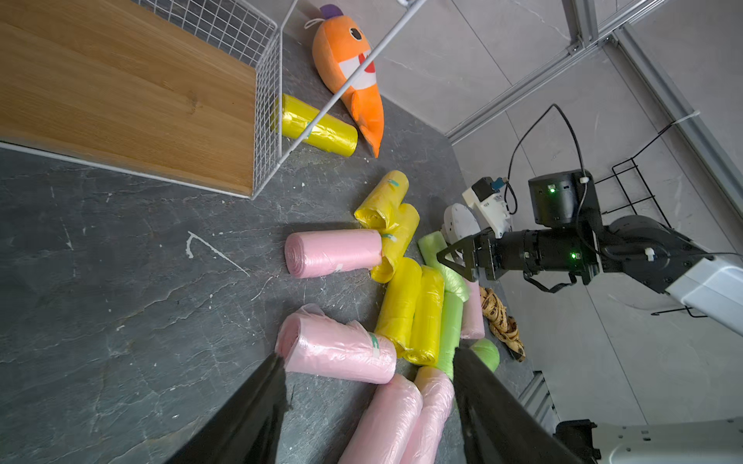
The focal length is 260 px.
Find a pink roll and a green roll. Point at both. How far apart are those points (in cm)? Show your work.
Pink roll: pixel (326, 252), depth ≈ 30.0 cm
Green roll: pixel (452, 303), depth ≈ 44.6 cm
Offset across the image ≈ 21.6 cm
Depth offset = 44.6 - 30.0 = 14.6 cm
Total distance = sqrt(offset across the image^2 + depth offset^2) = sqrt(21.6^2 + 14.6^2) = 26.1 cm
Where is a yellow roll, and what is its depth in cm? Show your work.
Position in the image: (403, 289)
Opposite edges: (382, 303), (415, 310)
Span in the image = sqrt((415 - 382)^2 + (310 - 303)^2) = 34 px
Actual span ≈ 4.7 cm
Distance = focal length * actual span / span in the image = 260 * 4.7 / 34 = 35.9 cm
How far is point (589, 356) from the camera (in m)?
0.652
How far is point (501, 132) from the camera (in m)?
0.846
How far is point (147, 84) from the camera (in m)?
0.262
